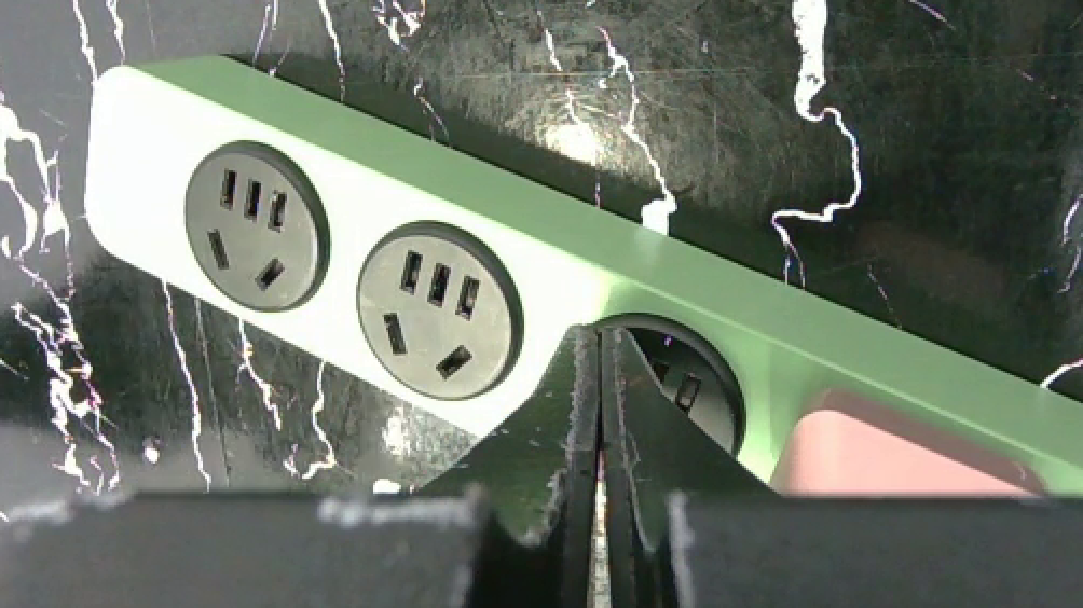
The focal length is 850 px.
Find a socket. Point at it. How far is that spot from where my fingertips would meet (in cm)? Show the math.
Where the fingertips would meet: at (598, 347), depth ≈ 14.9 cm
Socket: at (251, 208), depth ≈ 17.4 cm
Forward = object depth - fingertip depth = 17.4 - 14.9 = 2.5 cm
Right of the fingertips ≈ -7.2 cm
Down from the fingertips ≈ -2.5 cm
Total distance = √(forward² + right² + down²) = √(2.5² + (-7.2)² + (-2.5)²) = 8.0 cm
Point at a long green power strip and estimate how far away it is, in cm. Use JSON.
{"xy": [794, 346], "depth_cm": 14.5}
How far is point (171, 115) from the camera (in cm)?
17.6
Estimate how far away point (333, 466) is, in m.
0.226
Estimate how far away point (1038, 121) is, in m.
0.148
